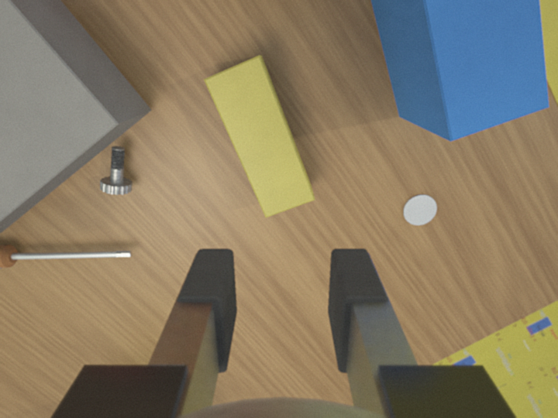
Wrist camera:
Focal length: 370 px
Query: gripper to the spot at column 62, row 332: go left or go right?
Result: Left!
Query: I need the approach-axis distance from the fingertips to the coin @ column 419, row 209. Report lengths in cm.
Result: About 13.8 centimetres along the axis.
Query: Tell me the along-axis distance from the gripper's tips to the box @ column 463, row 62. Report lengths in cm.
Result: Roughly 6.5 centimetres ahead of the tips.
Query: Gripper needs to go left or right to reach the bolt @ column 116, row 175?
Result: Hmm, left.
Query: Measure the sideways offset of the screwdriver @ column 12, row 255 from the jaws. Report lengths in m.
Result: Around 0.188 metres left.
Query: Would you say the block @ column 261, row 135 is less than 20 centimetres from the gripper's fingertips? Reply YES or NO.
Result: YES
